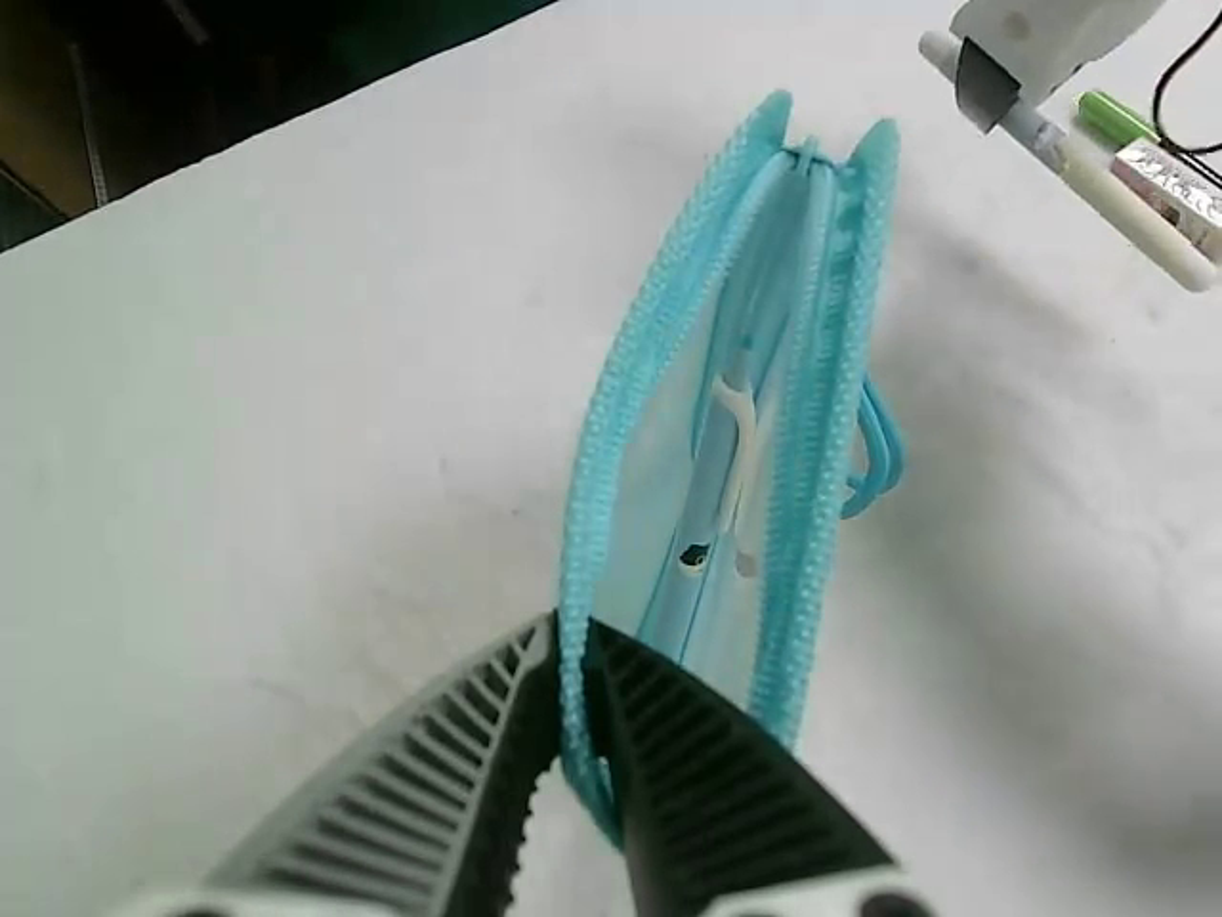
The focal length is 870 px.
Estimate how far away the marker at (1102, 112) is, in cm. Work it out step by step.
Real span ≈ 2.5 cm
Endpoints: (1081, 96), (1137, 138)
Span in the image = √((1137 − 1081)² + (138 − 96)²) = 70 px
Depth = focal length × real span / span in the image = 870 × 2.5 / 70 = 31.1 cm
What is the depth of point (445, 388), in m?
0.33
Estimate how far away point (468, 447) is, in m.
0.32
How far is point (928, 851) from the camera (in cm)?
25.3
